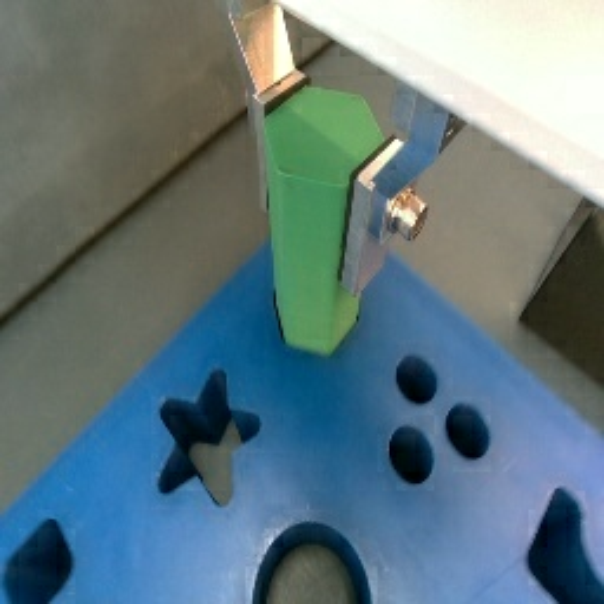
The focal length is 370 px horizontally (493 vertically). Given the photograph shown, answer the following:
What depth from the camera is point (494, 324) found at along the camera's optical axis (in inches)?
9.22

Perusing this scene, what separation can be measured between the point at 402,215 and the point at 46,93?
254 millimetres

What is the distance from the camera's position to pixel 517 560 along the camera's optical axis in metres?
0.136

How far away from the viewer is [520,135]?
0.068m

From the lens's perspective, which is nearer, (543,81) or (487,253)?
(543,81)

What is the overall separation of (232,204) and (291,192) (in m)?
0.174

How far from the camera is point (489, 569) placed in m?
0.135

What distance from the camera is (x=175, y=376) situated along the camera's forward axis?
0.563 ft

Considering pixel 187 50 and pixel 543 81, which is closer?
pixel 543 81

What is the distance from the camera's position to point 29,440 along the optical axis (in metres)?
0.212

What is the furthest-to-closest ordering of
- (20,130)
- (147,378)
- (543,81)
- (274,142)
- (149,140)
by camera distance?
(149,140) → (20,130) → (147,378) → (274,142) → (543,81)

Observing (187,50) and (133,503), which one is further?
(187,50)

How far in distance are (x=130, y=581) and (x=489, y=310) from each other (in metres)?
0.227

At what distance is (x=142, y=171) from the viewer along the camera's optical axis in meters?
0.285

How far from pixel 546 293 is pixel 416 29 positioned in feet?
0.612

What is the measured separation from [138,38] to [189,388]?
21.7cm

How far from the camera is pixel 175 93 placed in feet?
0.965

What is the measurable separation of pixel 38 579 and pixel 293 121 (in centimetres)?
17.4

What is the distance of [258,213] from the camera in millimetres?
278

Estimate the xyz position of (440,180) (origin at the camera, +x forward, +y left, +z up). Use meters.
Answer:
(0.288, -0.114, 0.073)

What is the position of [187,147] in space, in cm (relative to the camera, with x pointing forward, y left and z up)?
(30.5, 8.9, 9.8)

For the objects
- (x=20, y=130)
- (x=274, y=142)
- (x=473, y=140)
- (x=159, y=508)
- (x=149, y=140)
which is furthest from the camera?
(x=473, y=140)

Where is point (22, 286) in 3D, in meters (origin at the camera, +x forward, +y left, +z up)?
(0.246, 0.183, 0.009)
